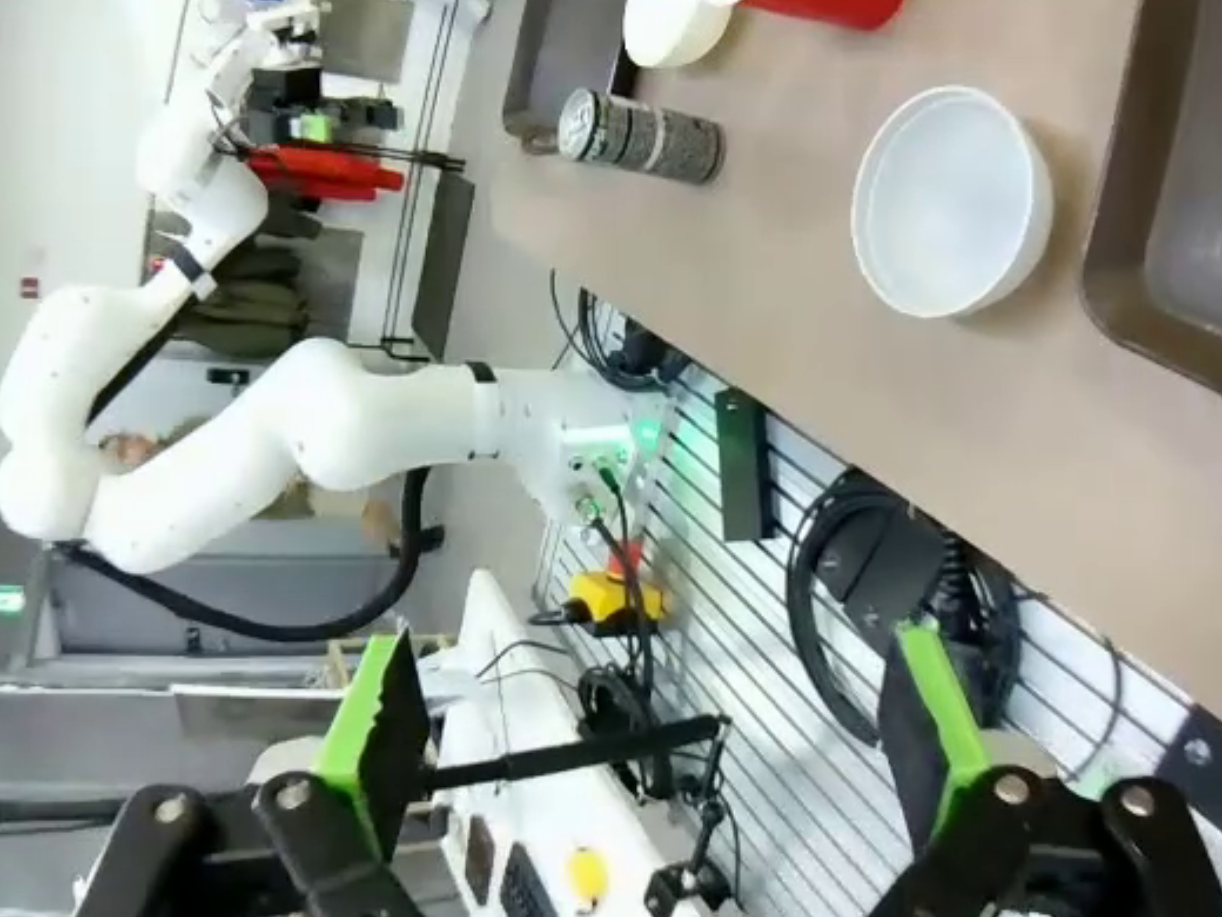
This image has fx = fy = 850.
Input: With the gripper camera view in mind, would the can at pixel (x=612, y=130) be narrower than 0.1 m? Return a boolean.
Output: true
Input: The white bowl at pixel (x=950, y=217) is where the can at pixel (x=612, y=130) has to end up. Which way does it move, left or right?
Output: right
